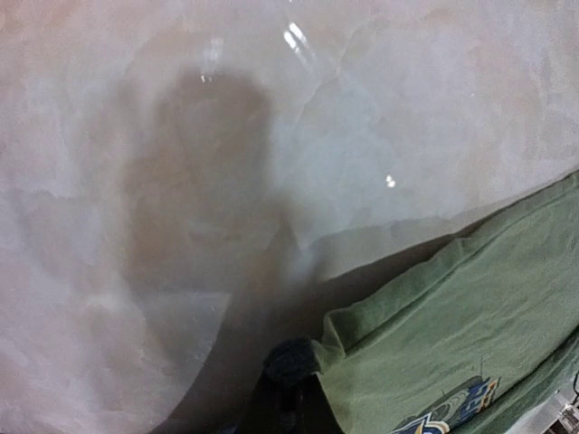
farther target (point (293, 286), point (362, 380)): point (362, 380)
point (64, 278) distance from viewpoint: 10 cm
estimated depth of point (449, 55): 11 cm
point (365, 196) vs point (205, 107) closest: point (205, 107)
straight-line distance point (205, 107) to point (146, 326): 9 cm
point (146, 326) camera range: 11 cm
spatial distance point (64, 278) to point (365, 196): 12 cm
